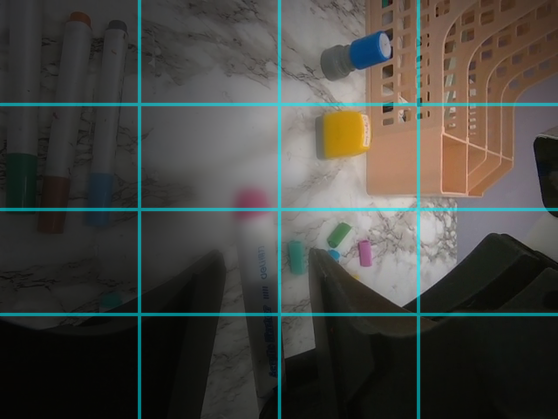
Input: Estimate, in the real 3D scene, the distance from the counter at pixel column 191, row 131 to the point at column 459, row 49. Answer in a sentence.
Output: The counter at pixel column 191, row 131 and the point at column 459, row 49 sit about 35.7 centimetres from each other.
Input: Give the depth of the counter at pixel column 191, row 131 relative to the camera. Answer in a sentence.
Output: The camera is separated from the counter at pixel column 191, row 131 by 24.6 centimetres.
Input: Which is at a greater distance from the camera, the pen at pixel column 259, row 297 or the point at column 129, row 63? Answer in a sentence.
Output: Comparing the pen at pixel column 259, row 297 with the point at column 129, row 63, the object at greater depth is the point at column 129, row 63.
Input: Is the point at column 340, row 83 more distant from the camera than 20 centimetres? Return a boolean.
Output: True
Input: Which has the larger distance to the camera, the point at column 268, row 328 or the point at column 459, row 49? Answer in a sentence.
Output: Of the two, the point at column 268, row 328 and the point at column 459, row 49, the farther is the point at column 459, row 49.
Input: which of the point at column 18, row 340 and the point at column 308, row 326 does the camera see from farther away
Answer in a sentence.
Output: Comparing the point at column 18, row 340 with the point at column 308, row 326, the object at greater depth is the point at column 308, row 326.
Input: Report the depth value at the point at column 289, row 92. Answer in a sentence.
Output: The point at column 289, row 92 has a depth from the camera of 31.8 centimetres.
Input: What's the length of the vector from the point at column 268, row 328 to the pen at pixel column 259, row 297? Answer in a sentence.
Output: Going straight from the point at column 268, row 328 to the pen at pixel column 259, row 297 covers 1.3 centimetres.
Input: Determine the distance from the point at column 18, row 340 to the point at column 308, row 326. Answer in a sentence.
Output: The Euclidean distance from the point at column 18, row 340 to the point at column 308, row 326 measures 32.3 centimetres.
